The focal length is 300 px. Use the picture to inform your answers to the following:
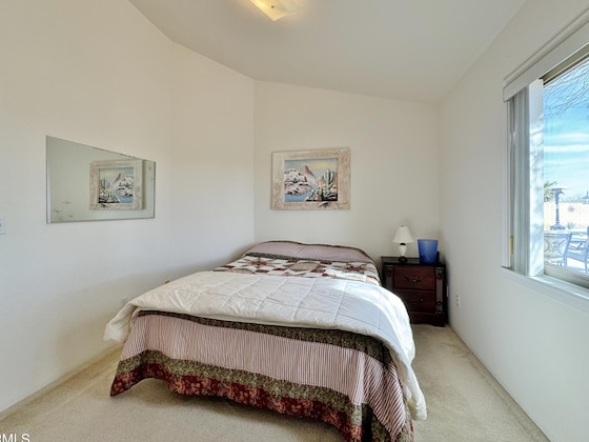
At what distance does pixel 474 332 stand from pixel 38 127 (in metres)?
3.37

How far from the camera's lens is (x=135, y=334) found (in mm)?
1767

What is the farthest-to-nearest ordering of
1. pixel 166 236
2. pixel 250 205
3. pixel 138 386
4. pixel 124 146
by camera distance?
pixel 250 205 > pixel 166 236 > pixel 124 146 > pixel 138 386

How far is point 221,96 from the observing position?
11.5ft

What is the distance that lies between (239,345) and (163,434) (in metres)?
0.54

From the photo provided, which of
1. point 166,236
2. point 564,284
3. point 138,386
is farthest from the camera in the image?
point 166,236

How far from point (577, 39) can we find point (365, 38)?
4.24 feet

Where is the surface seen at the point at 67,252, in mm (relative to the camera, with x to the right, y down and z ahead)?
(-1589, 213, 2031)

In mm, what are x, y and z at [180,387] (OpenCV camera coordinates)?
(-650, 939, 1700)

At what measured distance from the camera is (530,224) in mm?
1733

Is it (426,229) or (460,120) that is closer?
(460,120)

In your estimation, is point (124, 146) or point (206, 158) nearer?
point (124, 146)

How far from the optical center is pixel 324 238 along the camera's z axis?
359 centimetres

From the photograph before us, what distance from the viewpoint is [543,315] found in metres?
1.56

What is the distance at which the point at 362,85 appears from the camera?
317 cm

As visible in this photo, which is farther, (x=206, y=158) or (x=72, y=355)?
(x=206, y=158)

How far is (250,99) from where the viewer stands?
12.3 ft

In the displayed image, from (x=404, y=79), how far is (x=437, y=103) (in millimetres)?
715

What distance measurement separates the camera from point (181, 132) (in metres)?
3.21

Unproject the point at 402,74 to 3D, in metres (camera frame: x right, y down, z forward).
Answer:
(0.97, -1.34, 2.70)

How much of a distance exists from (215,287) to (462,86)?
2.60 m

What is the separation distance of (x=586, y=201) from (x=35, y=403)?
3.06 meters

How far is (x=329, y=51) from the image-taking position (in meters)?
2.53
